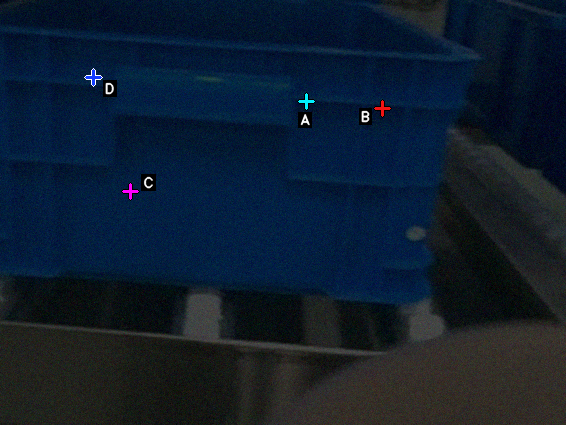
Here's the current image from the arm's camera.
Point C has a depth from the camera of 18.9 in.
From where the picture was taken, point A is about 18.1 in away.
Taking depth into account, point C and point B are 6.3 in apart.
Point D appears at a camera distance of 17.7 in.
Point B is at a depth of 18.3 in.
